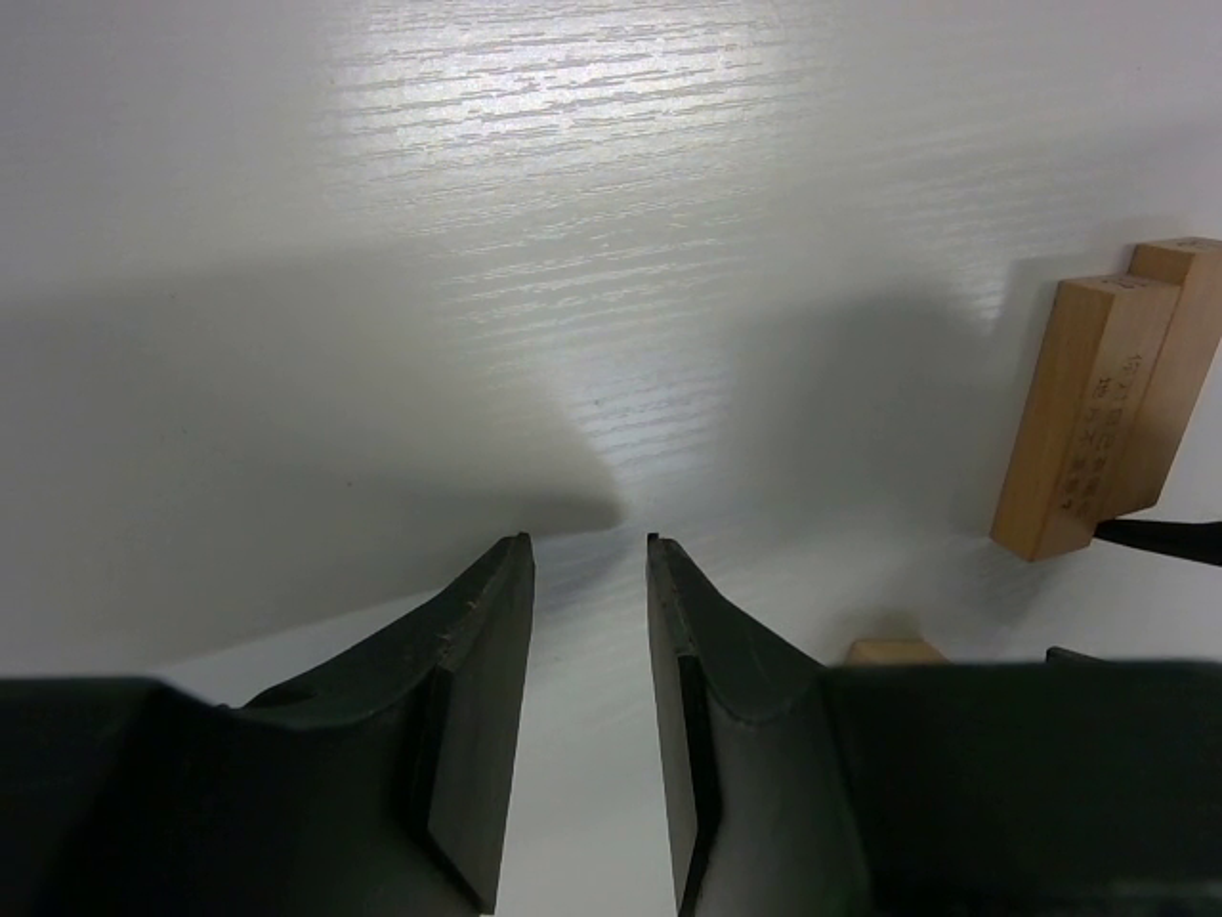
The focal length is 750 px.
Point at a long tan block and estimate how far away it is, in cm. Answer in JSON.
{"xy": [1104, 333], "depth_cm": 17.4}
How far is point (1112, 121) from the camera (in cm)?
16.6
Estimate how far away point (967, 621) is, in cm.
22.7
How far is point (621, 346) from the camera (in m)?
0.14
